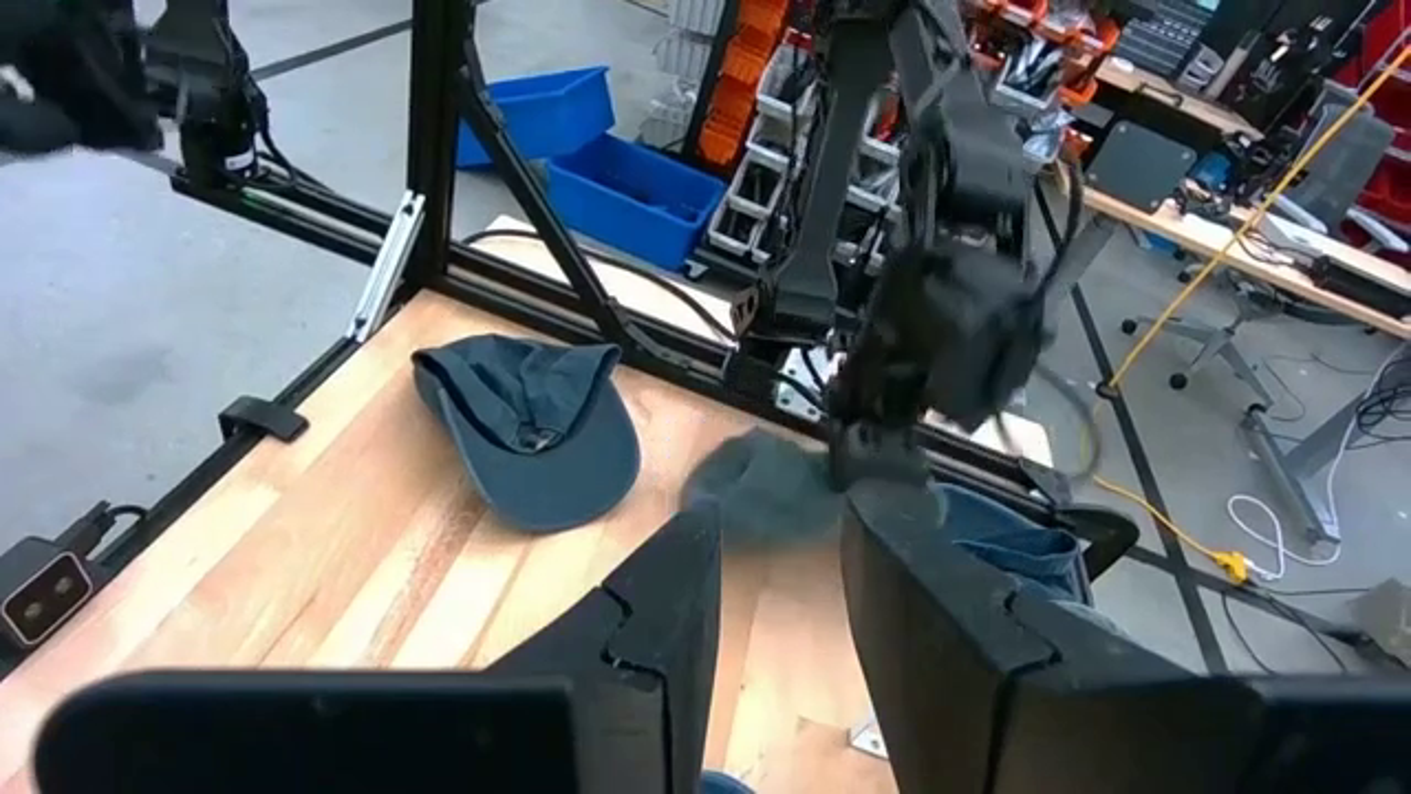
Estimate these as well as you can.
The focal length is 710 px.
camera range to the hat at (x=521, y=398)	654 mm
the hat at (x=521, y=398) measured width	151 mm
